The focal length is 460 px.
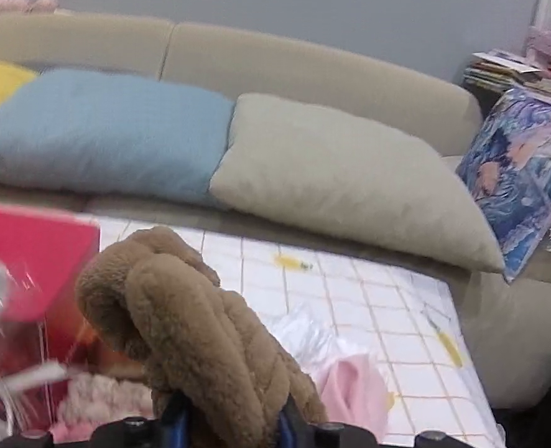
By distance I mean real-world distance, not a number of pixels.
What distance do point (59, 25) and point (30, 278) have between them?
4.256ft

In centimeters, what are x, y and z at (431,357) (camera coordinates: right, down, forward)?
(16.5, 13.4, 45.4)

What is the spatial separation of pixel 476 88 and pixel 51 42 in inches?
53.44

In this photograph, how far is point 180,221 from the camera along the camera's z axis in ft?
2.148

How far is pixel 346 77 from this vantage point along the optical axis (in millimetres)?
1316

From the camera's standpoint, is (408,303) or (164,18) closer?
(408,303)

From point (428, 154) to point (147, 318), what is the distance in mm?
821

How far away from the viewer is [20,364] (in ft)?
0.734

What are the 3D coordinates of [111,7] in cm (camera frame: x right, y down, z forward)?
(-51.3, -73.2, 135.2)

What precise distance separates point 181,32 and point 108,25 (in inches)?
8.77

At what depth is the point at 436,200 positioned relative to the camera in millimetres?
673

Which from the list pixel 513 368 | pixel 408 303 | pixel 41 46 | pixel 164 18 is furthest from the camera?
pixel 164 18

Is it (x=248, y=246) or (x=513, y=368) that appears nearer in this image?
(x=248, y=246)

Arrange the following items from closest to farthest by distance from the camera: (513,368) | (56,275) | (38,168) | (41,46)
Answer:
(56,275), (38,168), (513,368), (41,46)

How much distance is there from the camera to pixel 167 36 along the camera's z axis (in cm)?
126.3

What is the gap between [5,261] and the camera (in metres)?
0.244

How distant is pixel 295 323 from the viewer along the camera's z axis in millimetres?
317

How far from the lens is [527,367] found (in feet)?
2.468

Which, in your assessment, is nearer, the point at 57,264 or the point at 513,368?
the point at 57,264

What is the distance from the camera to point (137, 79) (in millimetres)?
854

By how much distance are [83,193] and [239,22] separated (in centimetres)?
96.1

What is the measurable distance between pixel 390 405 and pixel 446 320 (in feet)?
0.835

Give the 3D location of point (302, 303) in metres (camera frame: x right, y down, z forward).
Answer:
(0.029, 0.085, 0.497)
